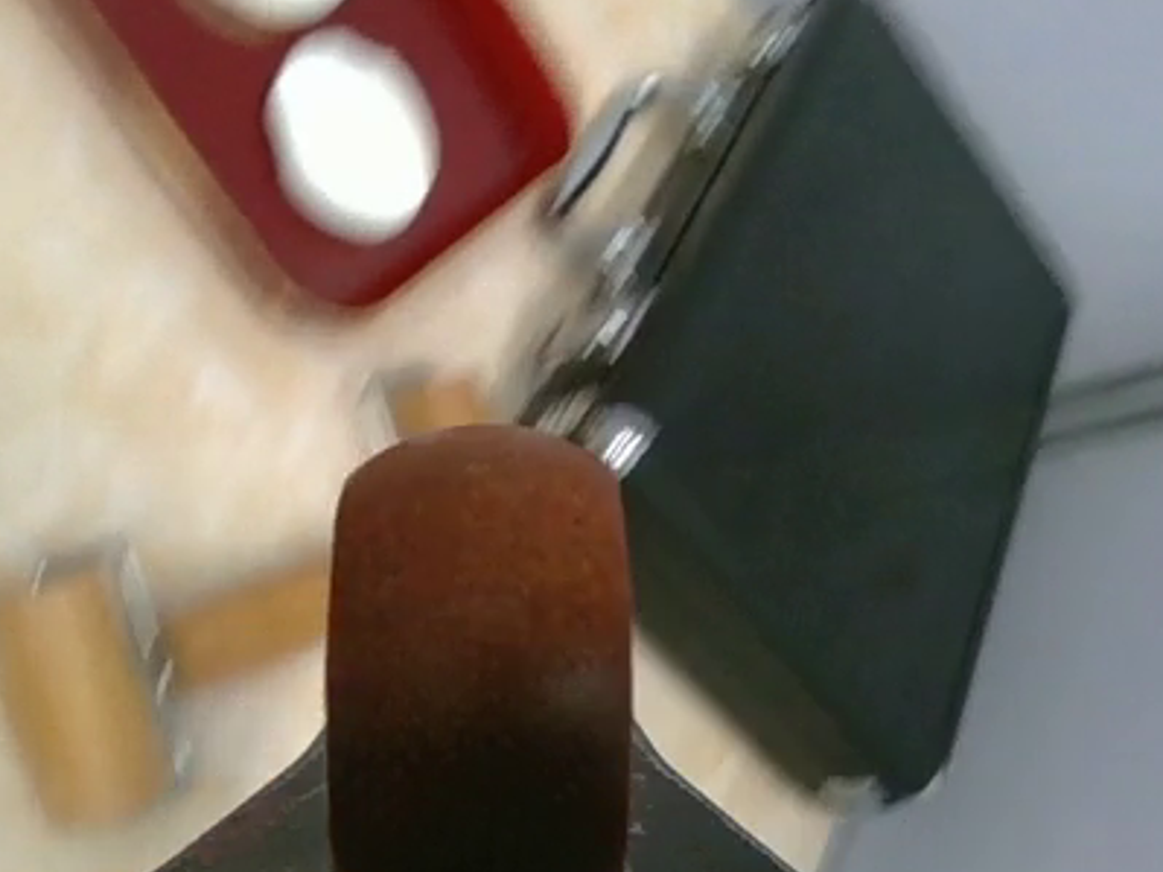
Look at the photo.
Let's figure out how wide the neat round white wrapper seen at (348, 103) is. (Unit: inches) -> 2.4 inches
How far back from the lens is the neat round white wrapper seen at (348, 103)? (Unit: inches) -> 16.5 inches
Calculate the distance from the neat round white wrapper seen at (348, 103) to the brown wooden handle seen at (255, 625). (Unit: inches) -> 7.2 inches
